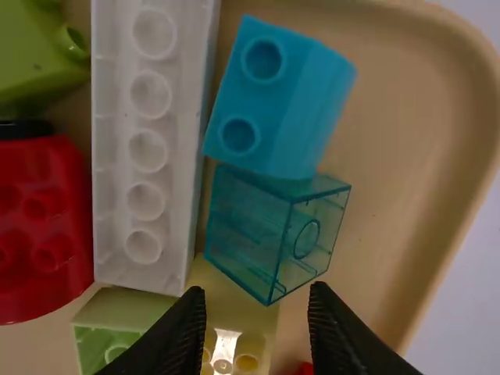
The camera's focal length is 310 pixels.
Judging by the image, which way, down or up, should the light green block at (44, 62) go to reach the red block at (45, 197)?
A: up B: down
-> B
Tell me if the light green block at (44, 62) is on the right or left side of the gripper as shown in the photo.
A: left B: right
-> A
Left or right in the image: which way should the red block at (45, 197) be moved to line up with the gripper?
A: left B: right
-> B
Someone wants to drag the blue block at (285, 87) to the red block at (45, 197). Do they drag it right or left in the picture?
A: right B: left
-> B
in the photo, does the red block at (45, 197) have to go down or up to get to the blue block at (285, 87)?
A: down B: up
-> B
